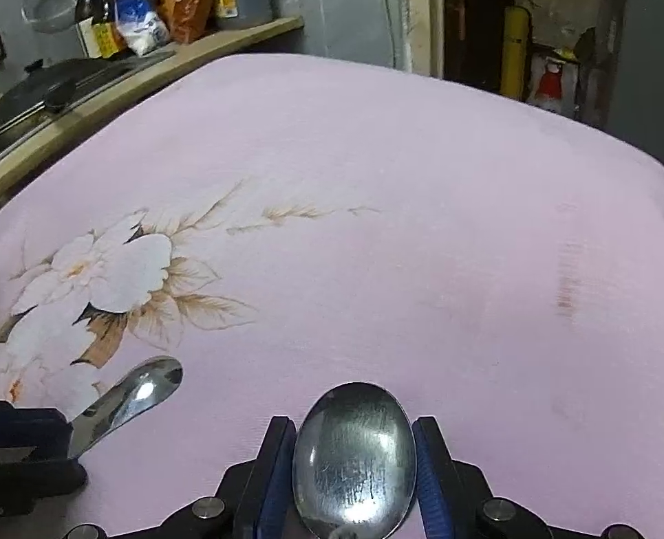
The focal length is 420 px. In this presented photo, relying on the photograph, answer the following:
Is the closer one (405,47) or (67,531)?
(67,531)

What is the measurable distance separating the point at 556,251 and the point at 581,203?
0.163 ft

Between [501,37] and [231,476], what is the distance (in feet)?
5.42

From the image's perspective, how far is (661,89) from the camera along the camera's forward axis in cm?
68.5

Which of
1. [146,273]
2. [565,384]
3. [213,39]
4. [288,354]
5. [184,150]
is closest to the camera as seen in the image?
[565,384]

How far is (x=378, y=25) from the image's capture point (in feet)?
2.18

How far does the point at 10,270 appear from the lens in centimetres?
22.2

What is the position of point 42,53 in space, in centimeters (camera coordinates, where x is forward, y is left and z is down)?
(72.5, 67.6, -53.2)

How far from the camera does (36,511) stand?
10.9 cm

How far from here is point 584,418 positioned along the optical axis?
0.366 ft

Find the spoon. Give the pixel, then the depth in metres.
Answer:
(356, 466), 0.102 metres

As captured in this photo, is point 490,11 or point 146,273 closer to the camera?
point 146,273

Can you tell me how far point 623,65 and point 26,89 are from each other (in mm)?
1169

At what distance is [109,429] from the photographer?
134 millimetres

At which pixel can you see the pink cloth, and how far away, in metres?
[421, 246], 0.181 metres

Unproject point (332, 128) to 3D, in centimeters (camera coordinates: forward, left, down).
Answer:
(26.8, 0.0, -9.3)

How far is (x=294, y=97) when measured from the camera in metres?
0.32

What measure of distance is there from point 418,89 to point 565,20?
1.70 meters

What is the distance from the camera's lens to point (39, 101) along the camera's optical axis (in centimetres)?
47.7
